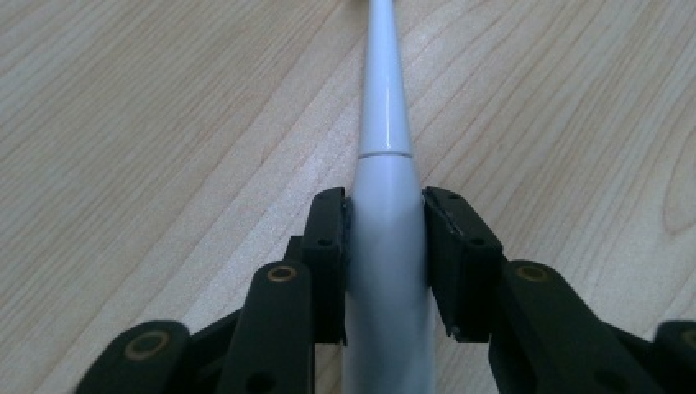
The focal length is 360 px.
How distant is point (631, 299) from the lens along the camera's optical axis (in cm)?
11.2

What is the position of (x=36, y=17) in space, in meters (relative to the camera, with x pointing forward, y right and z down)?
(0.119, -0.105, -0.061)

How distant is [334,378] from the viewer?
0.10 metres

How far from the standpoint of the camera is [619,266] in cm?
11.3

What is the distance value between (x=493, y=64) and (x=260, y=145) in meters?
0.08

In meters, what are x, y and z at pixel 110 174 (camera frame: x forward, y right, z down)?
(0.114, -0.077, -0.007)

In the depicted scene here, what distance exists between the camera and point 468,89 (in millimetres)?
118

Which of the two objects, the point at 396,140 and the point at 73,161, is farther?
the point at 73,161

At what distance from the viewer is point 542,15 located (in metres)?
0.12

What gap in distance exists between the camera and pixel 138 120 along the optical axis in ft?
0.38

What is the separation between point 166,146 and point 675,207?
167 millimetres

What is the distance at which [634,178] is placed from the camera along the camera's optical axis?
116 millimetres

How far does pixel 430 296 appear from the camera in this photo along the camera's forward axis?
8.7 centimetres

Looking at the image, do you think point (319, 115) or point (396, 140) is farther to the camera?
point (319, 115)

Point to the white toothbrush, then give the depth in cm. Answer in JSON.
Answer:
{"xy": [386, 123], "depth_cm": 9.0}

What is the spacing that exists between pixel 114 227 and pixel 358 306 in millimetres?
83

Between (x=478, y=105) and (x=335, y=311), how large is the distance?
0.274ft

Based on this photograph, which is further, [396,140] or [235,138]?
[235,138]
